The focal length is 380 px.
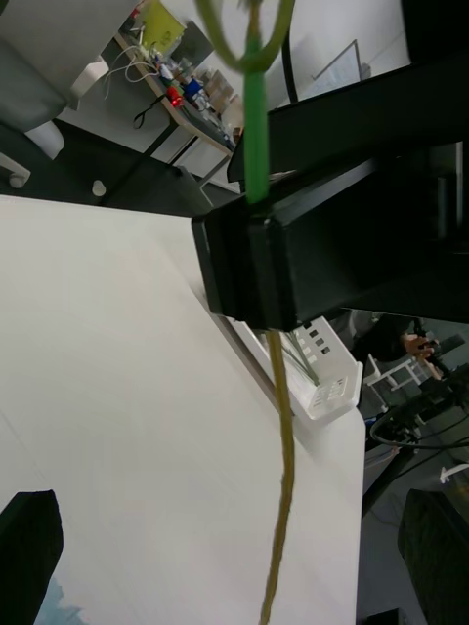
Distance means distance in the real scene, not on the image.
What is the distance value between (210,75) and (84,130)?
93.8 cm

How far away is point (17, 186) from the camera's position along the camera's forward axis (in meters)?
1.644

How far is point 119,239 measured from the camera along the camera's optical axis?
2.084ft

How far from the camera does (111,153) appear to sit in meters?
2.648

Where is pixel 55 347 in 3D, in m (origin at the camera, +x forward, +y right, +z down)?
(0.402, -0.186, 0.036)

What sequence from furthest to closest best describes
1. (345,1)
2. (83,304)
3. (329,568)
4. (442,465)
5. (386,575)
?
(442,465) > (345,1) > (386,575) > (329,568) > (83,304)

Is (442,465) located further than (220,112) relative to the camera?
Yes

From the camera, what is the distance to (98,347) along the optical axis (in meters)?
0.451

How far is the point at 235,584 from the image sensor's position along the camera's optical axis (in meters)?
0.399

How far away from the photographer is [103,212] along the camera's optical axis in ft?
2.124

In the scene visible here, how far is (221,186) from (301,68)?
136.2cm

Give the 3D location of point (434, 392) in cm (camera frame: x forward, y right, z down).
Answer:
(109.5, 58.0, 22.8)

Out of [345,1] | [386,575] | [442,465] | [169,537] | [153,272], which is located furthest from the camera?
[442,465]

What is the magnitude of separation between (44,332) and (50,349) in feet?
0.068

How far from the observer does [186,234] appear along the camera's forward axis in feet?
2.889

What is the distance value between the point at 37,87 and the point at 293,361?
1.302 m

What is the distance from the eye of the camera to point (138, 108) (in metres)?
2.574

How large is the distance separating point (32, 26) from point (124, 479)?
5.321ft

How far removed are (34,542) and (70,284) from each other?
42.8 cm

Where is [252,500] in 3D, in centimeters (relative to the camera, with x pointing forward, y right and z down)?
(50.1, 2.6, 24.7)

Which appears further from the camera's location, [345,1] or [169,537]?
[345,1]

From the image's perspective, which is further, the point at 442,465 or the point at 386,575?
the point at 442,465

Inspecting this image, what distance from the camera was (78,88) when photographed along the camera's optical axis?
1.249m
